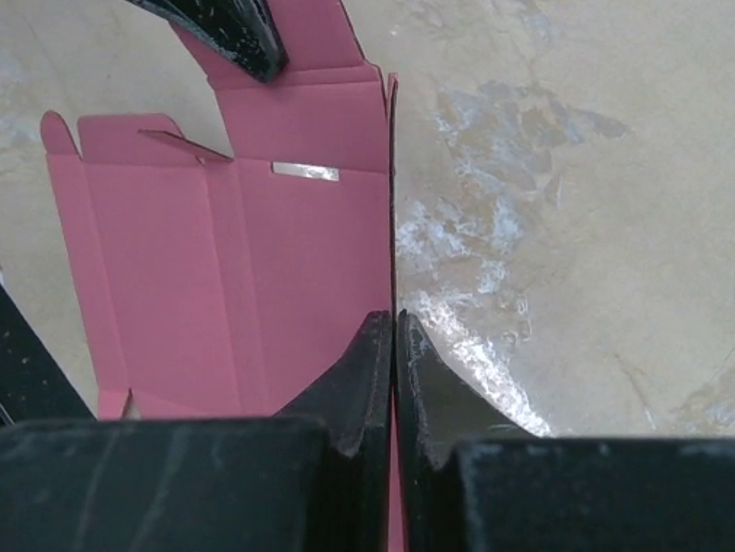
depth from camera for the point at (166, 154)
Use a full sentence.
The camera sees the point at (166, 154) at a depth of 22.1 cm.
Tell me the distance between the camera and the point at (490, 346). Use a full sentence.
The distance between the lens and the point at (490, 346) is 31.2 cm.
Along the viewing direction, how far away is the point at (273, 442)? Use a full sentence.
Relative to the camera, the point at (273, 442) sits at a depth of 3.4 cm.
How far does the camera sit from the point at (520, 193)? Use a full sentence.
From where the picture was taken, the point at (520, 193) is about 32.7 cm away.
